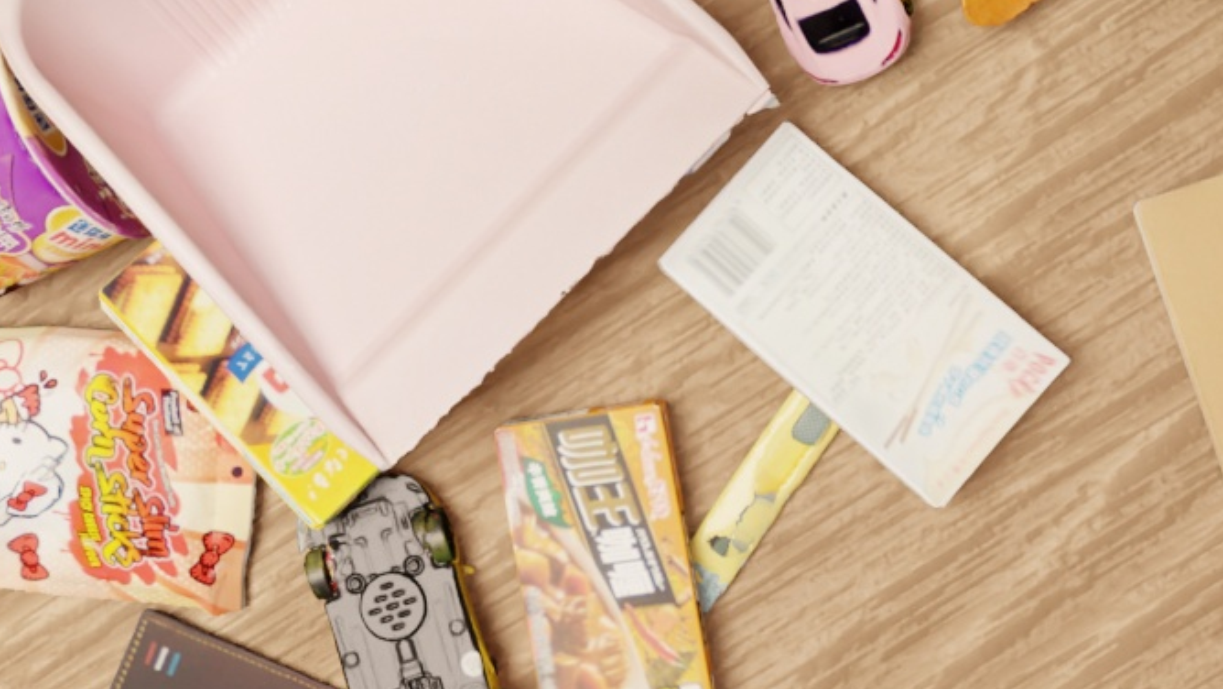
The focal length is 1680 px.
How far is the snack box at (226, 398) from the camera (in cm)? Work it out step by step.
Edges: (122, 269), (349, 505)
Physical size ≈ 14.3 cm
Size in the image = sqrt((349 - 122)^2 + (505 - 269)^2) = 327 px
Depth = focal length * physical size / size in the image = 1680 * 14.3 / 327 = 73.5 cm
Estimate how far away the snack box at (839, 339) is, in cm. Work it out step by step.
Edges: (719, 190), (1003, 435)
Physical size ≈ 16.0 cm
Size in the image = sqrt((1003 - 719)^2 + (435 - 190)^2) = 375 px
Depth = focal length * physical size / size in the image = 1680 * 16.0 / 375 = 71.7 cm
